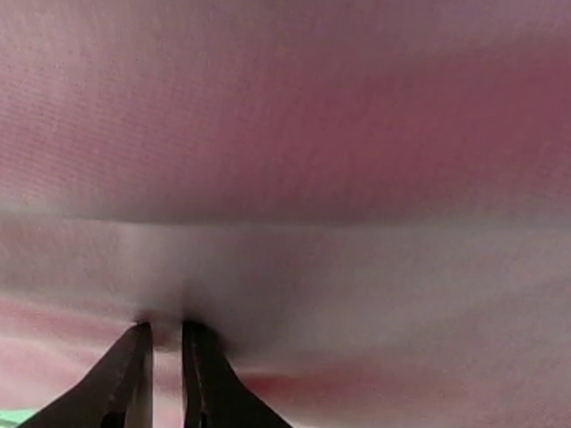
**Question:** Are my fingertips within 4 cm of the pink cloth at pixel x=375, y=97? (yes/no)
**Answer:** no

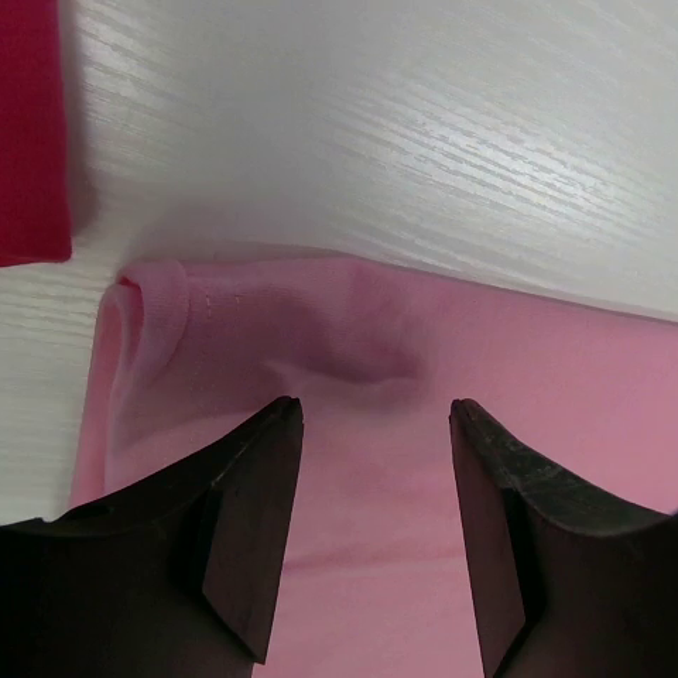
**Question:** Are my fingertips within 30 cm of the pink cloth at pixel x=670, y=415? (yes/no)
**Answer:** yes

